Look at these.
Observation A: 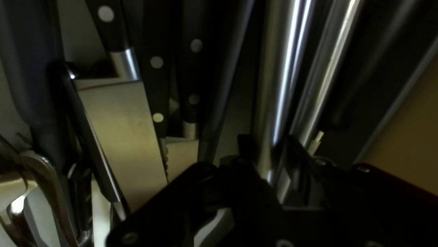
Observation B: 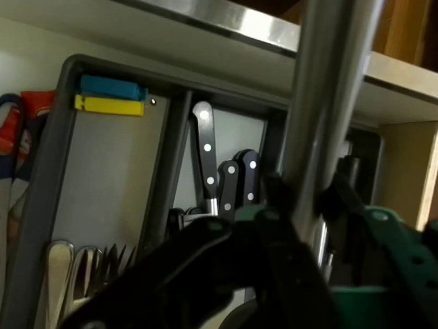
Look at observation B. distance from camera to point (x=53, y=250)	0.39 m
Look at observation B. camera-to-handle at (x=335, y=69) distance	0.12 m
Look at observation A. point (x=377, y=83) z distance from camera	0.16 m
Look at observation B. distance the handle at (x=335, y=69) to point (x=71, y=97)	0.30 m
